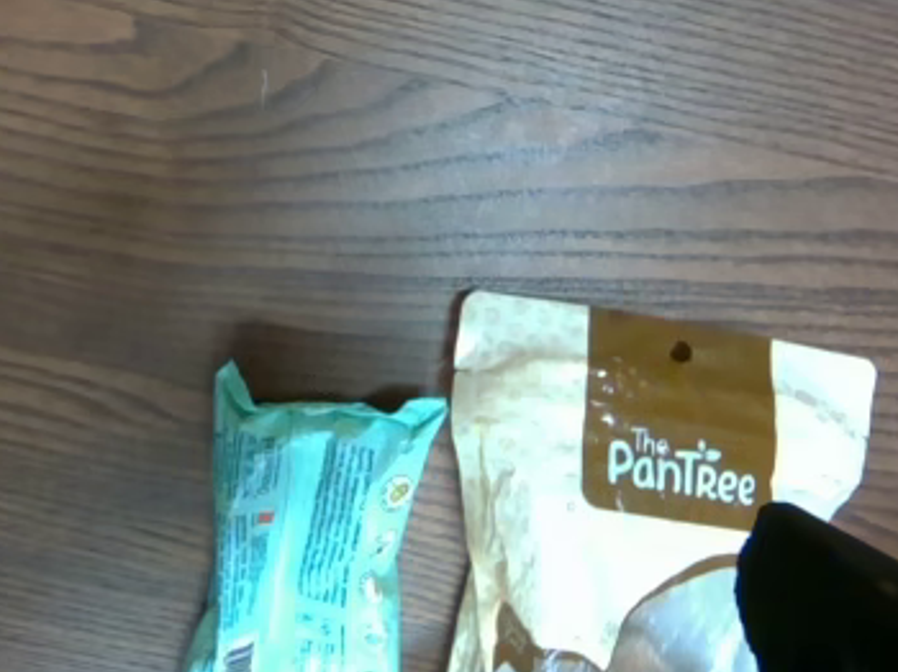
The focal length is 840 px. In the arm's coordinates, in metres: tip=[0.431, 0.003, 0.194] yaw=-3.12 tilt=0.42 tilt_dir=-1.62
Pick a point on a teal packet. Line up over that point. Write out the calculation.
Teal packet: at (316, 462)
Where the gripper would land: (317, 319)
Offset right in the picture ~ 0.000 m
Offset up in the picture ~ -0.042 m
Picture right, in the arm's axes = (cos(yaw), sin(yaw)) = (cos(-3.12), sin(-3.12)) = (-1.000, -0.022)
Picture up, in the arm's axes = (-sin(yaw), cos(yaw)) = (0.022, -1.000)
Move = offset right * picture right + offset up * picture up = 0.000 * (-1.000, -0.022) + (-0.042) * (0.022, -1.000) = (-0.001, 0.042) m
Goal = tip + move = (0.431, 0.003) + (-0.001, 0.042) = (0.430, 0.045) m
Distance to move = sqrt((-0.001)**2 + 0.042**2) = 0.042 m
Lined up before moving (within 0.02 m)? 0.042 >= 0.02, so no
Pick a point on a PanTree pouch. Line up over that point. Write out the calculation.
PanTree pouch: at (640, 424)
Where the gripper would land: (317, 319)
Offset right in the picture ~ 0.106 m
Offset up in the picture ~ -0.030 m
Picture right, in the arm's axes = (cos(yaw), sin(yaw)) = (cos(-3.12), sin(-3.12)) = (-1.000, -0.022)
Picture up, in the arm's axes = (-sin(yaw), cos(yaw)) = (0.022, -1.000)
Move = offset right * picture right + offset up * picture up = 0.106 * (-1.000, -0.022) + (-0.030) * (0.022, -1.000) = (-0.107, 0.028) m
Goal = tip + move = (0.431, 0.003) + (-0.107, 0.028) = (0.324, 0.031) m
Distance to move = sqrt((-0.107)**2 + 0.028**2) = 0.111 m
Lined up before moving (within 0.02 m)? 0.111 >= 0.02, so no
